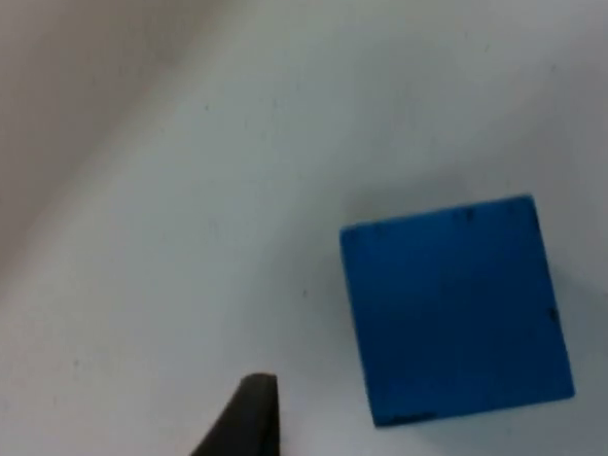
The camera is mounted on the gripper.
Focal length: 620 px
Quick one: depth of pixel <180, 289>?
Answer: 8.4 inches.
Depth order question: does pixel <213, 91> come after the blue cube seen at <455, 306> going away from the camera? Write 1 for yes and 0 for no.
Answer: 1
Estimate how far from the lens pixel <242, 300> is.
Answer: 8.4 inches.
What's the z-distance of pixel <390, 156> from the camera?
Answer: 8.6 inches.
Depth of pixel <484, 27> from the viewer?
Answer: 8.8 inches.
